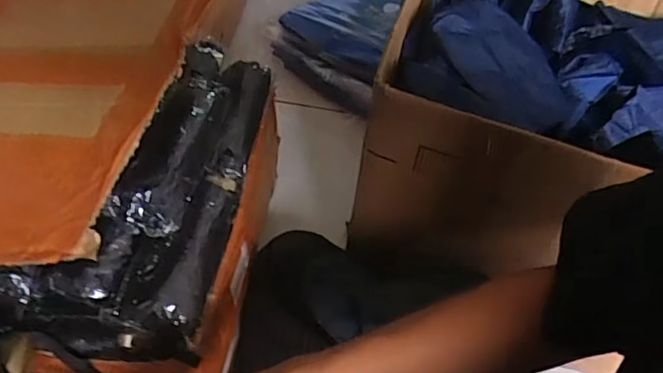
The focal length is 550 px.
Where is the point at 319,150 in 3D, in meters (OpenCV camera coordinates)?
(-0.019, -0.058, 0.878)

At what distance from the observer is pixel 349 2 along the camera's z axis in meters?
0.98

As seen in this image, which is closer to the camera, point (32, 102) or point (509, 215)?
point (32, 102)

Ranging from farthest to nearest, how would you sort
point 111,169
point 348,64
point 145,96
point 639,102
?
point 348,64 > point 639,102 > point 145,96 > point 111,169

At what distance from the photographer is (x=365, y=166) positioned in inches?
21.21

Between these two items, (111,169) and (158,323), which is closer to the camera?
(111,169)

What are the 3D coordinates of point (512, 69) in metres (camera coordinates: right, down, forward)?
(0.183, -0.119, 0.555)

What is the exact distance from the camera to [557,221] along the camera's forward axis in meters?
0.51

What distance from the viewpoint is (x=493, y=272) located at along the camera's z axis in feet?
1.89

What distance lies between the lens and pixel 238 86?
627mm

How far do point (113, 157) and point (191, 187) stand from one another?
0.421ft

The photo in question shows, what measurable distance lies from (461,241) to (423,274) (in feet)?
0.17

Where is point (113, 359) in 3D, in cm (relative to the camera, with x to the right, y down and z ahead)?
(-17.9, 14.1, 45.0)

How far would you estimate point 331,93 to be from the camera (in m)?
0.94

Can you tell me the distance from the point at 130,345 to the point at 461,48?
409mm

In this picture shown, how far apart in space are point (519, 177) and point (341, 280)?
0.655ft

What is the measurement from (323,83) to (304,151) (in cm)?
15.0

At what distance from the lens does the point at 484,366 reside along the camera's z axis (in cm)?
38.1

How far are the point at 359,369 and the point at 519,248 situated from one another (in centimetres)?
24.9

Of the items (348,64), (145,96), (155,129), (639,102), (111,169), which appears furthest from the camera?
(348,64)

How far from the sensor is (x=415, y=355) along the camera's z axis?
37.3cm

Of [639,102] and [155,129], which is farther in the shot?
[639,102]

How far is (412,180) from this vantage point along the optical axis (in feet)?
1.74
